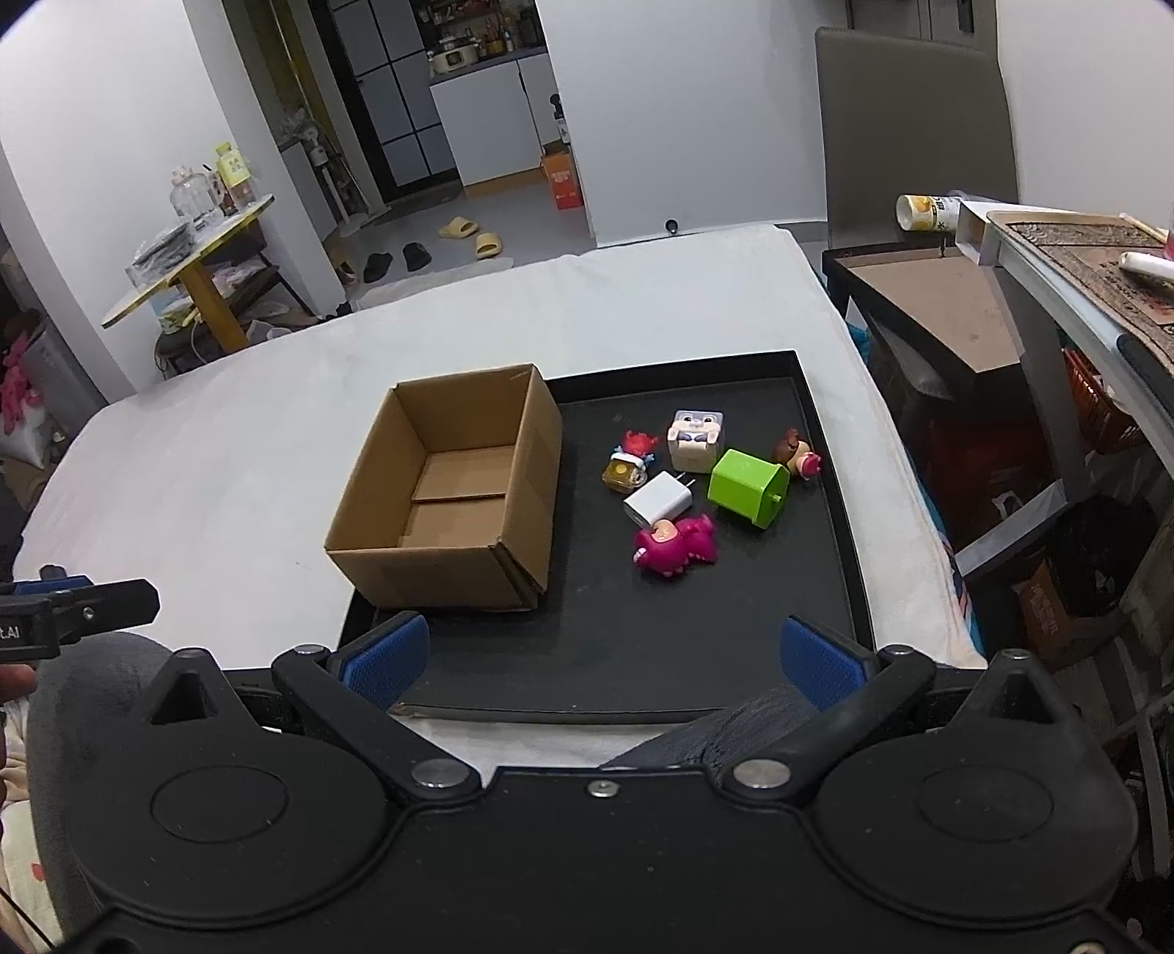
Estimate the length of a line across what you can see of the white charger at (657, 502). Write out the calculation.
Real size ≈ 5.1 cm
Edge pixels: (633, 521), (683, 484)
Size in pixels = √((683 − 633)² + (521 − 484)²) = 62 px
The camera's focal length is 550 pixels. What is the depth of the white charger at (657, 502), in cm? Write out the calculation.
Depth = focal length × real size ÷ size in pixels = 550 × 5.1 ÷ 62 = 45.2 cm
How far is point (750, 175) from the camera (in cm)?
146.2
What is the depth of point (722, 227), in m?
1.612
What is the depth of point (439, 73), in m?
2.079
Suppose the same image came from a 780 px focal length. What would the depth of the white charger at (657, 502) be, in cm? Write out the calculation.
Depth = focal length × real size ÷ size in pixels = 780 × 5.1 ÷ 62 = 64.2 cm
